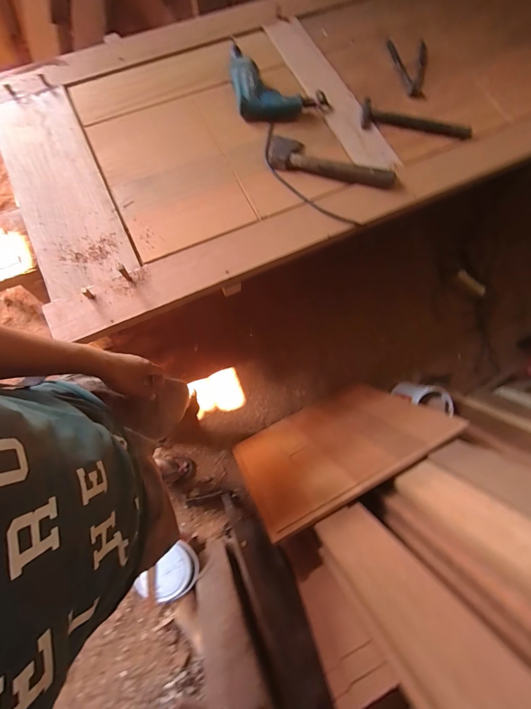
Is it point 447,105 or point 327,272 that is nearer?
point 447,105

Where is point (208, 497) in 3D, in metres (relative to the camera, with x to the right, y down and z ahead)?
(-0.230, 0.576, 1.350)

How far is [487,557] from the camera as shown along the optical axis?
2.084 feet

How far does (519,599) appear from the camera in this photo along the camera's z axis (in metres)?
0.558

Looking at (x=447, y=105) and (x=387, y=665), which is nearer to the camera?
(x=387, y=665)

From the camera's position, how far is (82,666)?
1.188 m

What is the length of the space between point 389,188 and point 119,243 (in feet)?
2.144

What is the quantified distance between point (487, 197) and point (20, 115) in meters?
1.777

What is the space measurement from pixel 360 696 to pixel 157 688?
99.1 cm

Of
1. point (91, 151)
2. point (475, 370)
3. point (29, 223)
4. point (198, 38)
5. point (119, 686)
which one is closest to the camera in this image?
point (29, 223)

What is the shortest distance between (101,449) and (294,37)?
115.7 cm

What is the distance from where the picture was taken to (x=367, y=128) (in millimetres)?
881

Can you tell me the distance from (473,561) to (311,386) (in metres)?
1.027

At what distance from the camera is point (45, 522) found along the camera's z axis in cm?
26.3

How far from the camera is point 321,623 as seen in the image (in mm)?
738

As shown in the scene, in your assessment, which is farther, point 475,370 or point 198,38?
point 475,370

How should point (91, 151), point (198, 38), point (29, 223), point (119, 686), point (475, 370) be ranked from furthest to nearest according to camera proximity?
point (475, 370)
point (119, 686)
point (198, 38)
point (91, 151)
point (29, 223)

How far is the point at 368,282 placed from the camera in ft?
5.327

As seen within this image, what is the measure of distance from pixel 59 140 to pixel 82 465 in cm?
89.8

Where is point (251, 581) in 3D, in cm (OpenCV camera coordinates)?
(-3.9, 62.0, 92.1)

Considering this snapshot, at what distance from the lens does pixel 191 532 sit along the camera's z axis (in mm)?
1298

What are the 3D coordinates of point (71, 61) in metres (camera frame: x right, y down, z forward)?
(-0.521, -0.786, 0.904)

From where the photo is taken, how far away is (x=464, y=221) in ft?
5.066
